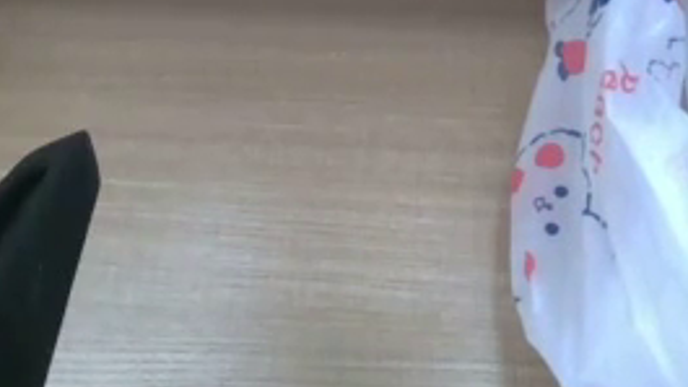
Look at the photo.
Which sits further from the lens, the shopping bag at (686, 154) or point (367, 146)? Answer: point (367, 146)
